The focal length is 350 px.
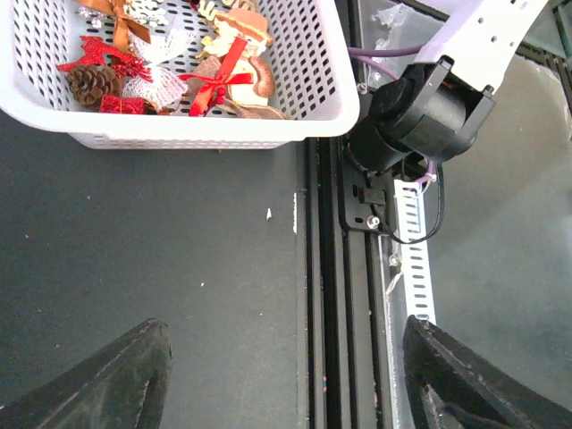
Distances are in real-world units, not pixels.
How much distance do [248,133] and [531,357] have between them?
0.452 metres

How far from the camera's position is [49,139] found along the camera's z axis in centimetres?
29.9

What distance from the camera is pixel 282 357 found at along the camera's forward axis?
0.323 meters

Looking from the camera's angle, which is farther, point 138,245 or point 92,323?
point 138,245

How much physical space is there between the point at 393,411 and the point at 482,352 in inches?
5.67

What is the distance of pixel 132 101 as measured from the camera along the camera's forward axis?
0.290 m

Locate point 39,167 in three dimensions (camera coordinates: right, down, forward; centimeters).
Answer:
(-20.7, -4.1, 29.0)

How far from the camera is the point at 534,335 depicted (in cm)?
45.4

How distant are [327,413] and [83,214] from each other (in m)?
0.283

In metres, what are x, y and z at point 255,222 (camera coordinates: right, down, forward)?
(-0.032, 0.006, 0.351)

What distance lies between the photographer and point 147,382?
0.267 feet

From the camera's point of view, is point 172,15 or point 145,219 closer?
point 145,219

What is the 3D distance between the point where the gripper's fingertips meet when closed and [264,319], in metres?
0.241

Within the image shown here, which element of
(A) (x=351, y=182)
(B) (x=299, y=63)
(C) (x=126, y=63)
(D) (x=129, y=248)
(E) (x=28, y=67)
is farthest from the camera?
(A) (x=351, y=182)

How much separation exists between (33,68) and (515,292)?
0.567 meters

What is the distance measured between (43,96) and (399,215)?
367mm

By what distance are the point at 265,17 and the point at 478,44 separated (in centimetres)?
23.8

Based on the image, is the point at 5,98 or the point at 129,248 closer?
the point at 5,98

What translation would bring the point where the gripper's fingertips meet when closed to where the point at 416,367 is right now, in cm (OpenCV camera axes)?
(3.1, 0.4, -0.9)

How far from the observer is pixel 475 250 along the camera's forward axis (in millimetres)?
457

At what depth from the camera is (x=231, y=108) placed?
35.8 cm

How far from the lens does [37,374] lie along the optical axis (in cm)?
25.0

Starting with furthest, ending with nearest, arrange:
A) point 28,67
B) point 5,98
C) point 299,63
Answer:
1. point 299,63
2. point 28,67
3. point 5,98

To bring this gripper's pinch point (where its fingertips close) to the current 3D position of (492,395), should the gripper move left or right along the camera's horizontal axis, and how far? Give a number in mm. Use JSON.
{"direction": "right", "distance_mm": 33}

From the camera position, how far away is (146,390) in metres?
0.082

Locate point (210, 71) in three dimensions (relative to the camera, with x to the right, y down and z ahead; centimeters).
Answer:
(-7.7, -14.4, 34.8)

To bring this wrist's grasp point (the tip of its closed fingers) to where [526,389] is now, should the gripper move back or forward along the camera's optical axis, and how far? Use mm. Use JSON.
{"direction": "back", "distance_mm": 37}
